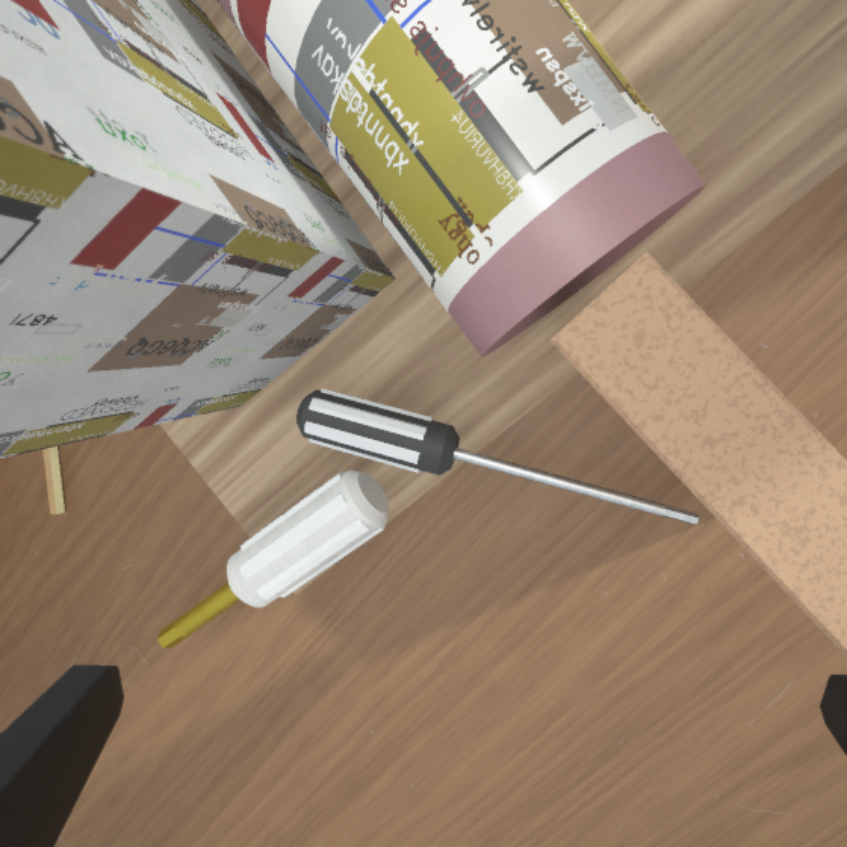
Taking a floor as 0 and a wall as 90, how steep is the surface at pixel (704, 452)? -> 0 deg
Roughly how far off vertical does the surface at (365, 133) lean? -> 50 deg
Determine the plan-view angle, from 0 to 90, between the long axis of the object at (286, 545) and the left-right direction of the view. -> 37 deg
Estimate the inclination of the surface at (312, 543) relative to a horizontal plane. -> 7 deg
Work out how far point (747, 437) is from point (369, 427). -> 4.8 in
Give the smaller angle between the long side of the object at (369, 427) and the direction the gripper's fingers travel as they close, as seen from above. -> 12 deg
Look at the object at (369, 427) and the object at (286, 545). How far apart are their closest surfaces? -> 0.2 in
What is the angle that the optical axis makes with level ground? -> 75 deg
